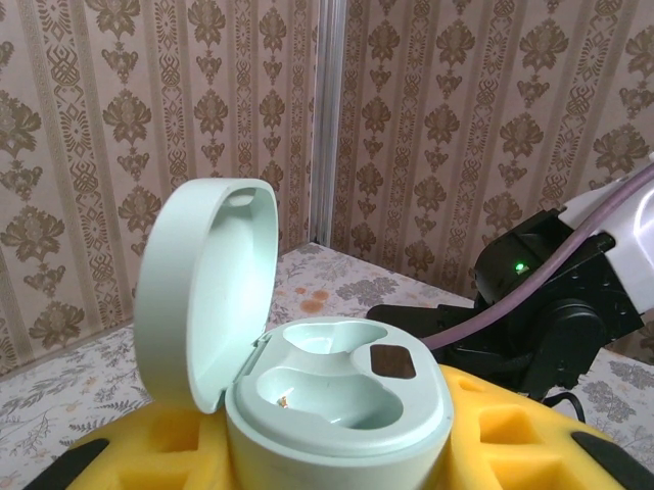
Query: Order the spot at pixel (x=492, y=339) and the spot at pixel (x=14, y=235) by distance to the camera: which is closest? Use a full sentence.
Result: Between the spot at pixel (x=492, y=339) and the spot at pixel (x=14, y=235), the lens is nearest to the spot at pixel (x=492, y=339).
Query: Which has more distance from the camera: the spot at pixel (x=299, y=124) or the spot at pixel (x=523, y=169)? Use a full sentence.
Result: Seen from the camera, of the spot at pixel (x=523, y=169) and the spot at pixel (x=299, y=124) the further one is the spot at pixel (x=299, y=124).
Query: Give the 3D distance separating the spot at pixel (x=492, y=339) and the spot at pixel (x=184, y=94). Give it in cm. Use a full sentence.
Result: The direct distance between the spot at pixel (x=492, y=339) and the spot at pixel (x=184, y=94) works out to 56.9 centimeters.
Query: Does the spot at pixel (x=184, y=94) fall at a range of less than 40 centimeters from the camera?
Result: No
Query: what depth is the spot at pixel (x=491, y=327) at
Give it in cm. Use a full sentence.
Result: The spot at pixel (x=491, y=327) lies at roughly 24.8 centimeters from the camera.
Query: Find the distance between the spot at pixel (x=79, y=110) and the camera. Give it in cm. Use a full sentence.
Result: The spot at pixel (x=79, y=110) is at a depth of 50.0 centimeters.
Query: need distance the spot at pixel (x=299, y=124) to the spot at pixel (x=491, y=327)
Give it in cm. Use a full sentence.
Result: Measured point to point, the spot at pixel (x=299, y=124) and the spot at pixel (x=491, y=327) are 68.4 centimeters apart.
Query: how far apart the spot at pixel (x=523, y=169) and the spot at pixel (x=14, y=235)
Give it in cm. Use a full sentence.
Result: Going straight from the spot at pixel (x=523, y=169) to the spot at pixel (x=14, y=235) covers 75.0 centimeters.
